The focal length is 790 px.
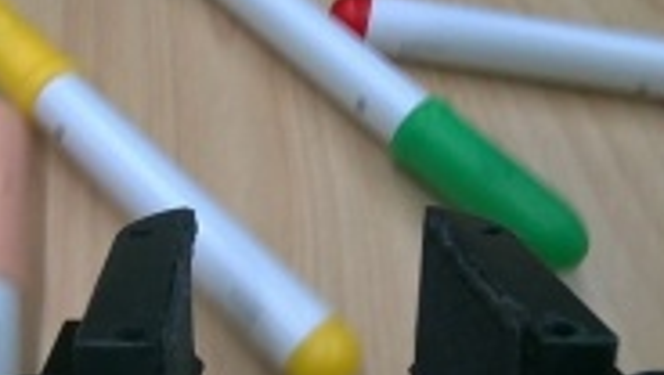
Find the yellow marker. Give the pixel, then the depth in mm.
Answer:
(135,171), 157 mm

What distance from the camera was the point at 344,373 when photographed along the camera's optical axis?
5.73 inches

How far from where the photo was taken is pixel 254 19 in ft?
0.643

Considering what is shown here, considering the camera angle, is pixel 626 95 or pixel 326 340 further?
pixel 626 95

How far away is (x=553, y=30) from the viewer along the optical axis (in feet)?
0.660

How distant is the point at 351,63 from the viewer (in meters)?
0.185

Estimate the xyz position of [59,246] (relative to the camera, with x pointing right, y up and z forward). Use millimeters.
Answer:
(-58, -13, 161)

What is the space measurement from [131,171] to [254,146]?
36 mm

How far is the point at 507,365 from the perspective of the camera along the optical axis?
0.077 meters

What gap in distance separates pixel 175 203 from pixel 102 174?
1.7 cm

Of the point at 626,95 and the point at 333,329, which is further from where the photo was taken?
the point at 626,95

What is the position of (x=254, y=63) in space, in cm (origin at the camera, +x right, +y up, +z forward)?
(-2.0, 3.2, 20.1)

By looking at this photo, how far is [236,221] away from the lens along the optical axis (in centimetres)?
15.8

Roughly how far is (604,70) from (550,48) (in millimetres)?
15

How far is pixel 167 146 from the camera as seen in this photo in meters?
0.181

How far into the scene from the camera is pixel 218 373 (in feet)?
0.493

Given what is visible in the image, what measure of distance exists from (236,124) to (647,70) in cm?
10.2

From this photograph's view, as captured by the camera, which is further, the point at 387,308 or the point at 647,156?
the point at 647,156
